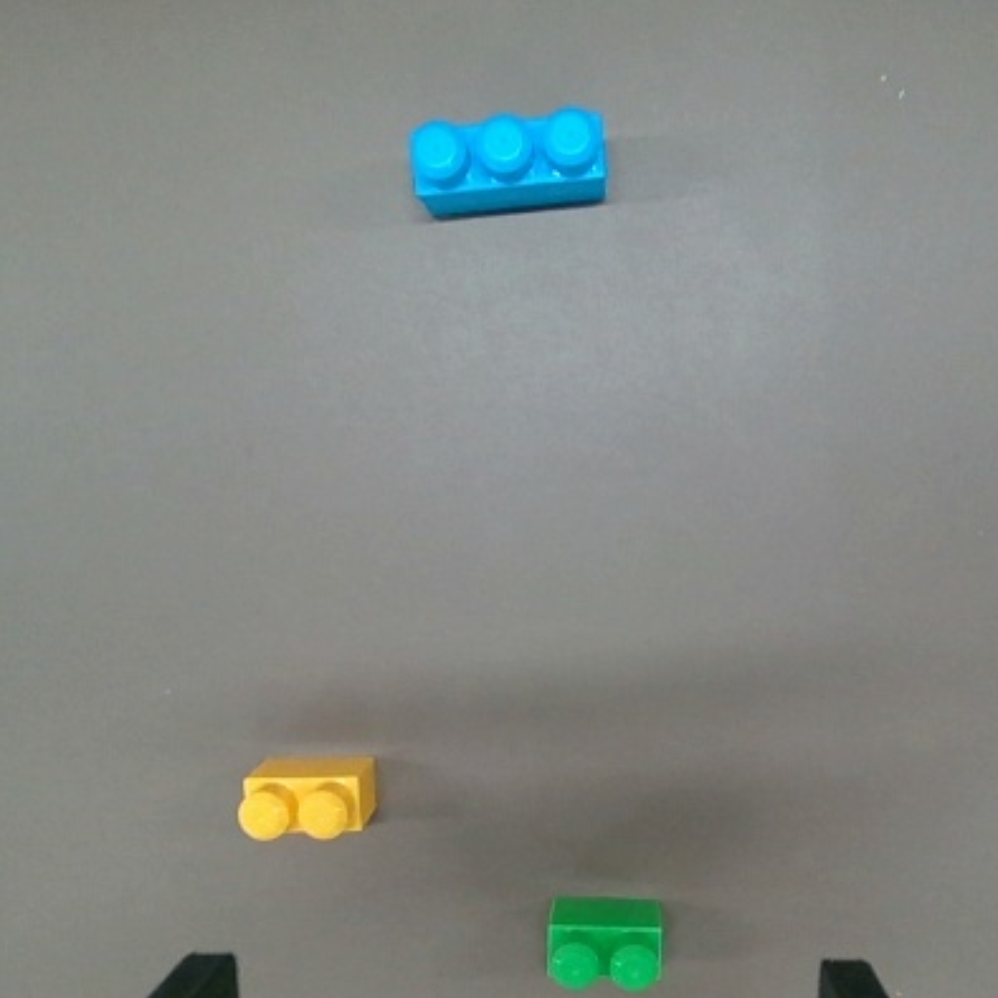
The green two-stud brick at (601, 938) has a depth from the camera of 534 mm.
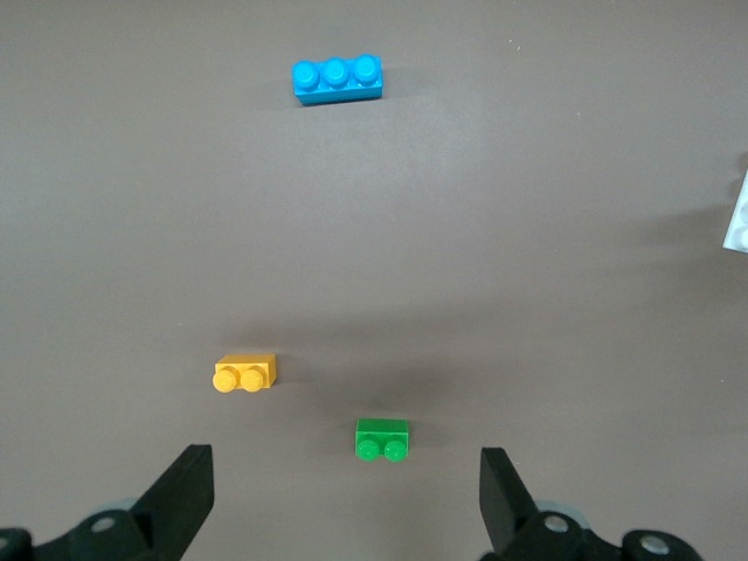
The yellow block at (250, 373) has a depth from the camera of 515 mm.
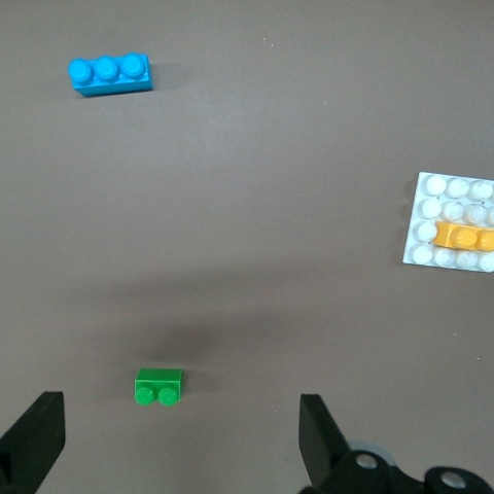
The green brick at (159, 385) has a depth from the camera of 543 mm.
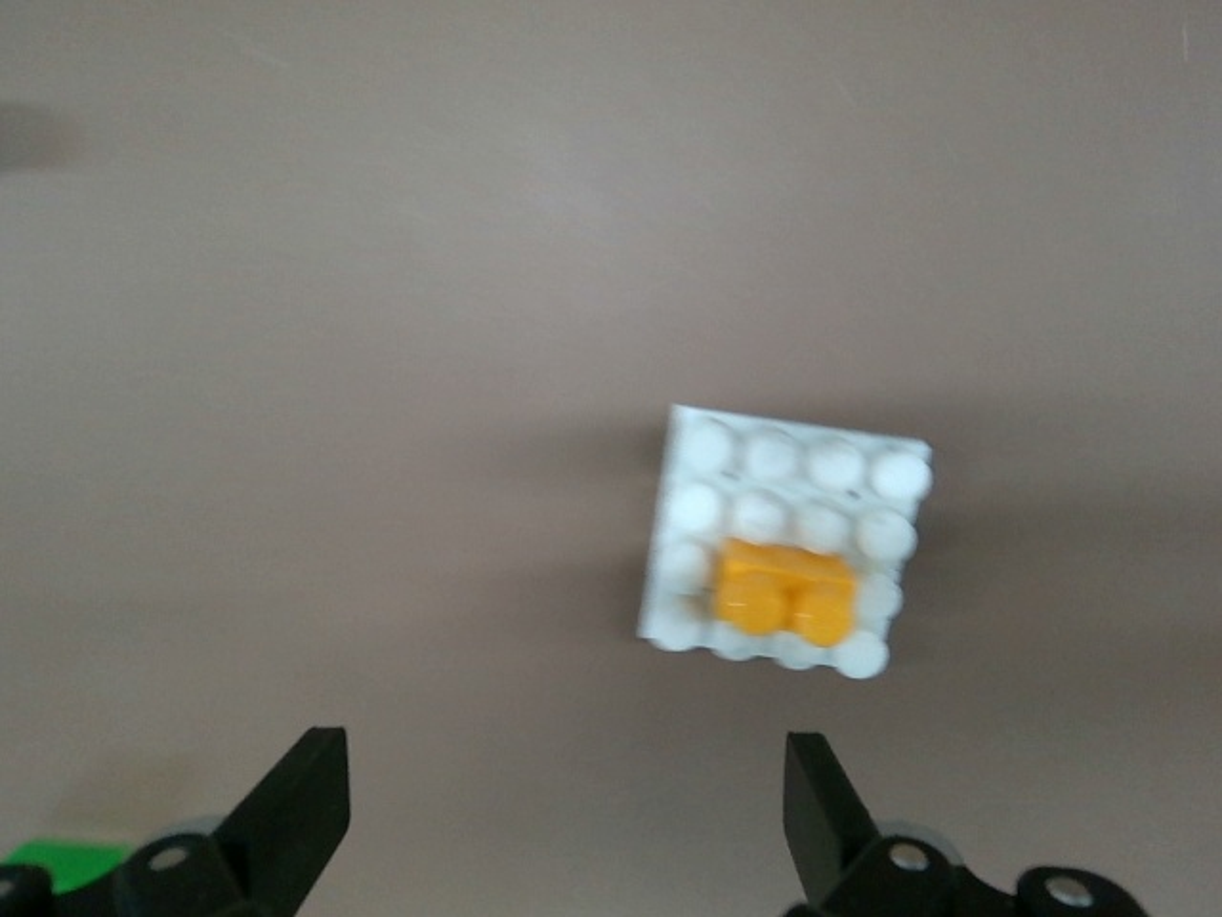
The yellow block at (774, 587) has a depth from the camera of 341 mm.
